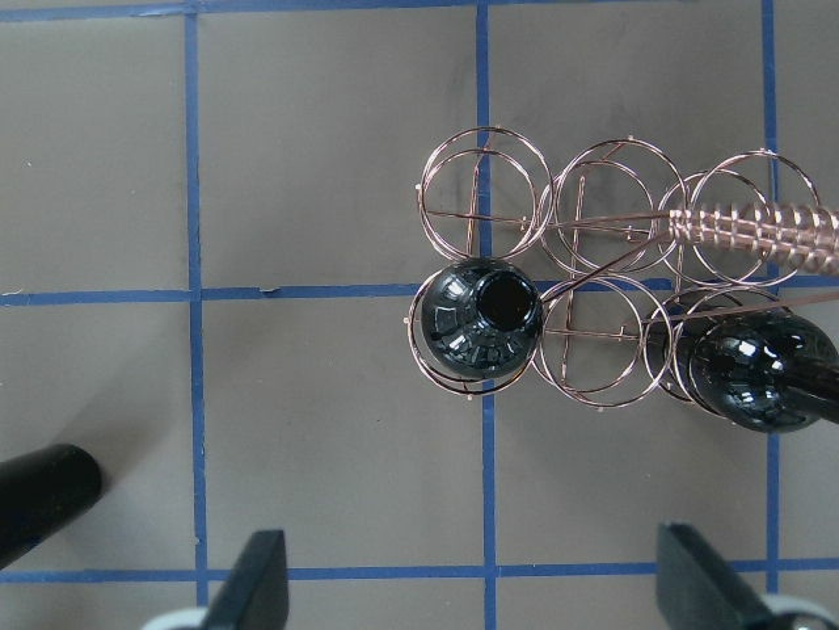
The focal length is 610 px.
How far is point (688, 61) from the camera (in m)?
0.500
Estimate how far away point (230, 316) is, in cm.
50.9
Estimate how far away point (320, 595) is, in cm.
51.4
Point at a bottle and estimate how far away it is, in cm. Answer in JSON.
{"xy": [481, 305], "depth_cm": 25.2}
